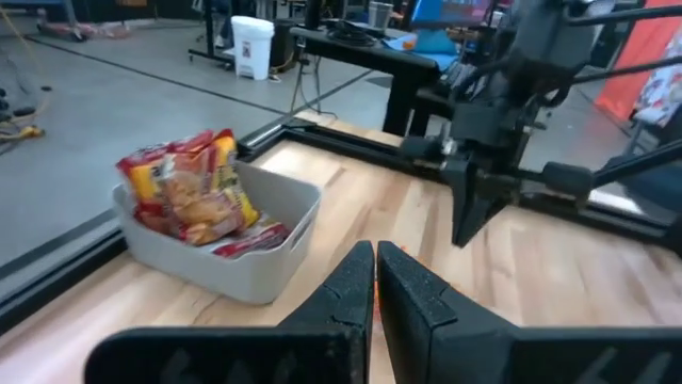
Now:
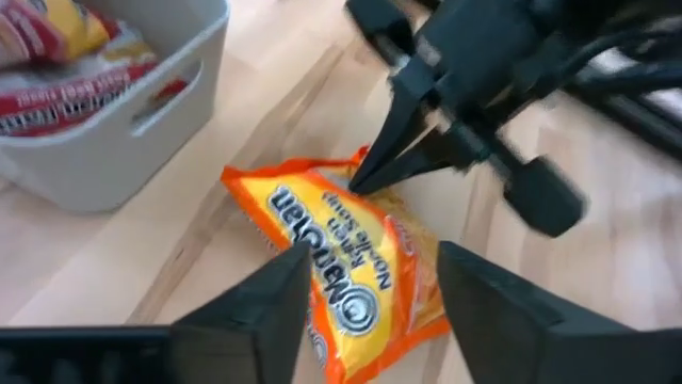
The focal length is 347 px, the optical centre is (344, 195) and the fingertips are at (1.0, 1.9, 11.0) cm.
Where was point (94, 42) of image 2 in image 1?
[253, 220]
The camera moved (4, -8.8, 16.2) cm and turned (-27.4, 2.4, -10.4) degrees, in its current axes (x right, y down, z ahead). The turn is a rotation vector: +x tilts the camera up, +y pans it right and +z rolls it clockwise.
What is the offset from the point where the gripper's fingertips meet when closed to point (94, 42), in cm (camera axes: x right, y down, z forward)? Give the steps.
In image 1: (253, 220)
Lens distortion: small
Without the rotation = (253, 220) rotated by (27.4, -2.4, 10.4) degrees = (240, 25)
Shift in x = 240 - 94 = 146 px
Pixels from centre = 240 - 344 = -104 px
Depth = (focal length * move right - pixels from centre * move ahead) / shift = (347 * 4 - (-104) * 16.2) / 146 = (1388 - (-1684.8)) / 146 = 3072.8 / 146 = 21.0 cm
Right of the camera ~ -15.4 cm
Down from the camera ~ -9.4 cm
Offset = (right, down, depth) - fingertips = (-15.4, -9.4, 21.0) - (1.0, 1.9, 11.0) = (-16.4, -11.3, 10.0) cm
Between the fingers? no
